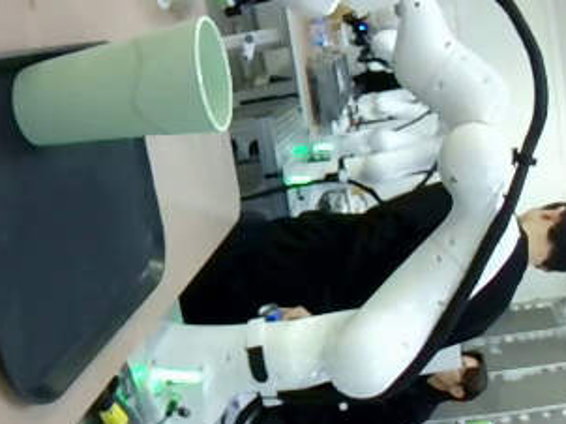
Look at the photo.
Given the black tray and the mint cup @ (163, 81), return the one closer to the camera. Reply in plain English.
In the depth comparison of the black tray and the mint cup @ (163, 81), the closer one is the mint cup.
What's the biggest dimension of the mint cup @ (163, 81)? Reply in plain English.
The object referred to as the mint cup @ (163, 81) is roughly 17.5 centimetres long.
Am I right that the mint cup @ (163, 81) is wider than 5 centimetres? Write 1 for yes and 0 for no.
1
